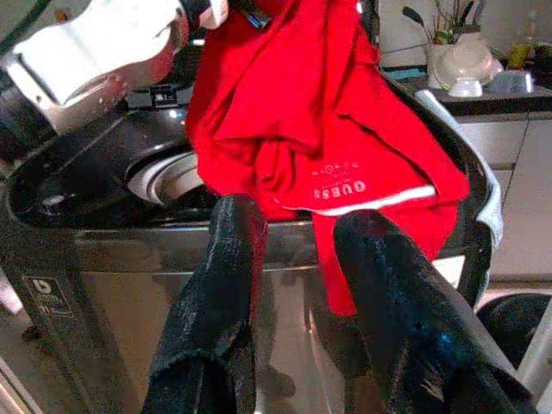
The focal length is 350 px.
Q1. How much more depth does the spot at pixel (66, 181) have than the spot at pixel (407, 248) in cm?
A1. 37.9 cm.

Q2. Say which is nearer to the lens: the spot at pixel (74, 323) or the spot at pixel (147, 77).
A2. The spot at pixel (147, 77).

Q3. Work out how far the spot at pixel (407, 248) is from the spot at pixel (74, 323). (Unit: cm)
A3. 42.7 cm.

Q4. the depth at the spot at pixel (195, 102) in cm?
A4. 35.1 cm.

Q5. Estimate depth: the spot at pixel (422, 172). (Unit: cm)
A5. 31.6 cm.

Q6. If I'm looking through this camera, how far away is the spot at pixel (366, 257) in cm?
A6. 7.7 cm.

Q7. Estimate how far the spot at pixel (422, 172) lies from the spot at pixel (66, 181) in the physical scene. (Unit: cm)
A7. 42.5 cm.

